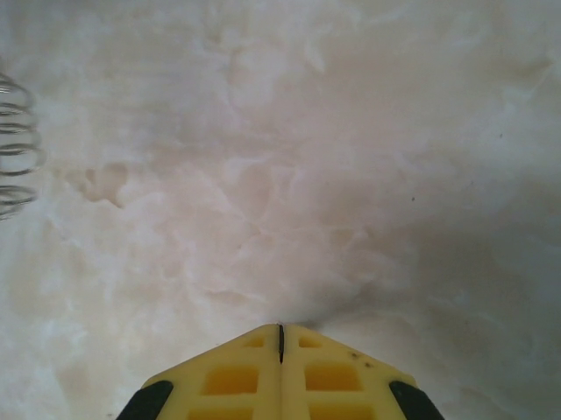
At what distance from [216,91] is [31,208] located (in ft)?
0.532

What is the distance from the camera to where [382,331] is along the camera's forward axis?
0.416ft

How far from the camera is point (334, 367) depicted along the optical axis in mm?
71

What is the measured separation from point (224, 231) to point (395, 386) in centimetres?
11.7

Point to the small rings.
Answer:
[13, 149]

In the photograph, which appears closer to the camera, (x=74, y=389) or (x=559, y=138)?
(x=559, y=138)

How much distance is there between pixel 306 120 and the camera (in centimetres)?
15.9

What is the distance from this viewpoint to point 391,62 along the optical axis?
5.75 inches

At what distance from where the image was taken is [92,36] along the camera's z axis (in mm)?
249

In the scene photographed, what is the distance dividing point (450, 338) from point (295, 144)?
100 millimetres

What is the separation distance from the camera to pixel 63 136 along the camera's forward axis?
240mm

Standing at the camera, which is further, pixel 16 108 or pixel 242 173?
pixel 16 108

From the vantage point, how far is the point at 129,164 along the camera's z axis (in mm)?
205

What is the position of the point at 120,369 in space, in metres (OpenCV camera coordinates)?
(-0.083, 0.081, 0.177)

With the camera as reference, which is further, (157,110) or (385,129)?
(157,110)

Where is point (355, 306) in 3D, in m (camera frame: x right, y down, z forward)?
(0.029, 0.036, 0.133)

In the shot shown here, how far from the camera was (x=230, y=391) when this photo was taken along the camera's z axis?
0.074 metres

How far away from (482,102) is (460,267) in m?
0.062
